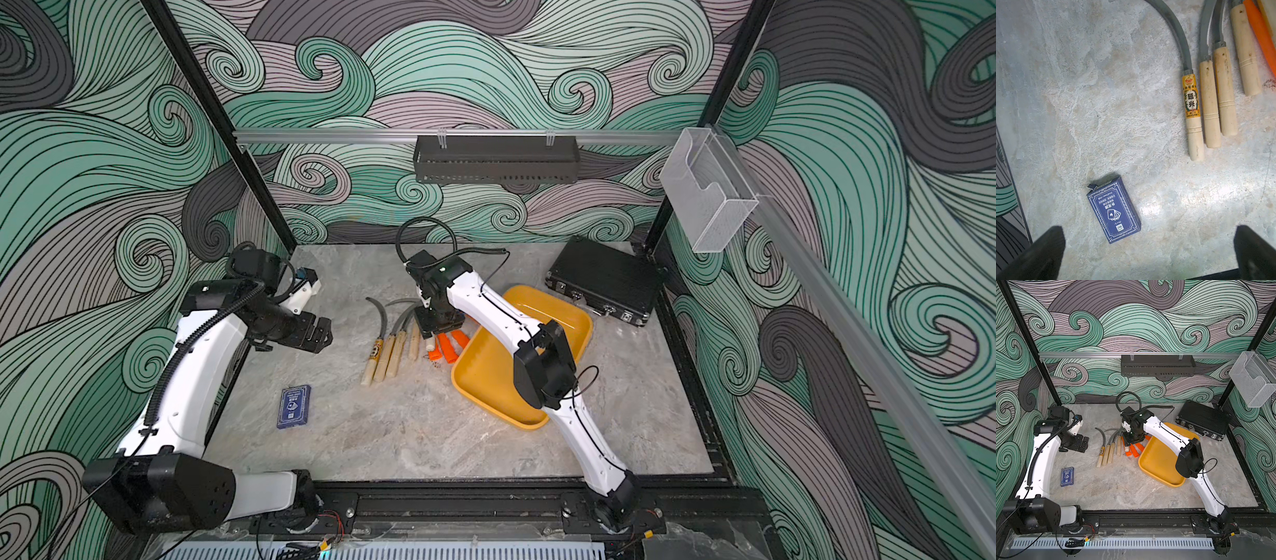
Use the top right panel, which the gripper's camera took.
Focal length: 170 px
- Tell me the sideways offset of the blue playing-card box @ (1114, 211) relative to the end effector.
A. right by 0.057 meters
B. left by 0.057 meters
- B
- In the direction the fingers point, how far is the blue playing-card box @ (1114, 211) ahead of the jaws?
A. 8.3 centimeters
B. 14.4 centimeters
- B
